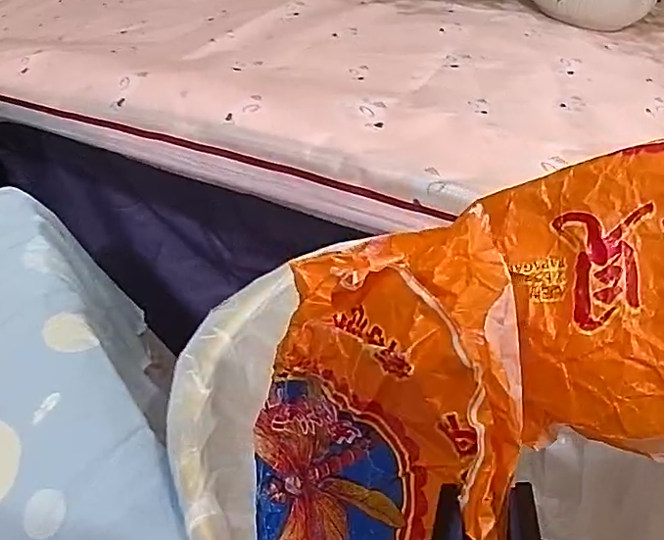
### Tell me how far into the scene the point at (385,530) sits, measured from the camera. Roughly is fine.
12 centimetres

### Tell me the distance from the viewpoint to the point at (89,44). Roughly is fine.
52 centimetres

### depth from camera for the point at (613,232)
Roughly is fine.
15 centimetres

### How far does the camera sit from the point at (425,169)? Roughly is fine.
34 centimetres

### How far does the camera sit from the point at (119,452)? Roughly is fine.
25 centimetres

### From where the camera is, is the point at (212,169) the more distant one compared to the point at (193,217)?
No

